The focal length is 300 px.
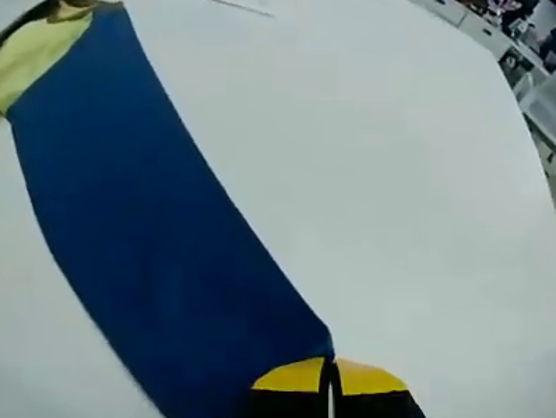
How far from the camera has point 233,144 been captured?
0.630 feet

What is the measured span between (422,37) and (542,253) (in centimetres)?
45.5

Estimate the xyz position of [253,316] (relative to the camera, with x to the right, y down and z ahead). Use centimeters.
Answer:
(-1.3, 5.1, 13.4)

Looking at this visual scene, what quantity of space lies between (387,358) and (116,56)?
0.32 meters

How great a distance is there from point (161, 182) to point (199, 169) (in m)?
0.02

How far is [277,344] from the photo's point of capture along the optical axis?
128 millimetres

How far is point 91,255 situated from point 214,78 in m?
0.17

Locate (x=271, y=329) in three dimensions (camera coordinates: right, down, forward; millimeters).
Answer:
(-4, 56, 132)

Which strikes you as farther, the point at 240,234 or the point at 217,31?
the point at 217,31

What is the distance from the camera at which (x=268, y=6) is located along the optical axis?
0.35 m

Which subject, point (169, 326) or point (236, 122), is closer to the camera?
point (169, 326)

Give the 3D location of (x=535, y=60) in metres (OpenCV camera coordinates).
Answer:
(1.879, -1.228, 1.406)

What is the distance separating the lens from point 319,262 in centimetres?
15.8

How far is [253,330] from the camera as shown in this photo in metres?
0.13

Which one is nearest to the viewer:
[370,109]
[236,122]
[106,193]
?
[106,193]

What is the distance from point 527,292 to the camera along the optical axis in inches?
6.87

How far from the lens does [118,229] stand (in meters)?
0.14

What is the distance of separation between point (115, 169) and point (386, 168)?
186 millimetres

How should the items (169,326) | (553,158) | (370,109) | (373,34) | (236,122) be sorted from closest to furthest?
(169,326) → (236,122) → (370,109) → (373,34) → (553,158)

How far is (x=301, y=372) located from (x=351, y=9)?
549mm

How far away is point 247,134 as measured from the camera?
199 millimetres

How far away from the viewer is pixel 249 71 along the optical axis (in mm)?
243

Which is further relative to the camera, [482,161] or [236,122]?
[482,161]
